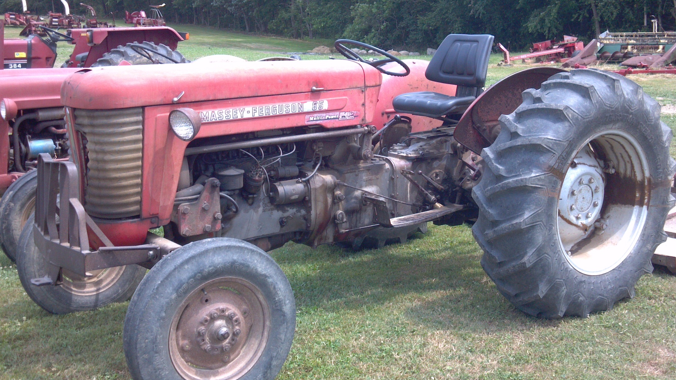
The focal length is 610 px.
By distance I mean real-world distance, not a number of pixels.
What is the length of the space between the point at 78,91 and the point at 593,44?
55.6 feet

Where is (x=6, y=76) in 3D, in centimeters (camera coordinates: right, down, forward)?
(-262, -89, 485)

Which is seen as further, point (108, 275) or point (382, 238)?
point (382, 238)

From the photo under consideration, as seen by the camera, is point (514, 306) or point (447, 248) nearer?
point (514, 306)

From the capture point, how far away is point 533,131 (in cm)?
315

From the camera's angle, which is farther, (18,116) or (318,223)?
(18,116)

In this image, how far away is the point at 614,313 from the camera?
335 cm

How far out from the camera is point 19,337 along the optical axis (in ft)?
11.0

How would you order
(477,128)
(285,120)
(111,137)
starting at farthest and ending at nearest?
(477,128)
(285,120)
(111,137)

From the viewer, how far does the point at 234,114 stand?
3023 millimetres

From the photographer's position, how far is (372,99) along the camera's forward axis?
11.8 ft

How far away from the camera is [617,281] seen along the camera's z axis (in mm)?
3400

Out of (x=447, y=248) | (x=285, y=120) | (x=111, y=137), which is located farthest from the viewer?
(x=447, y=248)

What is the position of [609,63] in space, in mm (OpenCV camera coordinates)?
(7618, -3539, 17066)

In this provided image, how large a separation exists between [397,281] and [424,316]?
2.10 feet

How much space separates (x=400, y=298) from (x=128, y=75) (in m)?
2.03

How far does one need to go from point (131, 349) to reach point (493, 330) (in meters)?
1.82

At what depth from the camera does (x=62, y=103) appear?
9.39 feet

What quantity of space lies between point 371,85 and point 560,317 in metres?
1.67

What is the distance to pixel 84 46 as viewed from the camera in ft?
31.2

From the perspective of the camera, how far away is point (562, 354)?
2935 millimetres

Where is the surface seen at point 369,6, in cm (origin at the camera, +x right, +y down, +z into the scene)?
(155, -904, 3003)

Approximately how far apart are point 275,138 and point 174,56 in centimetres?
385
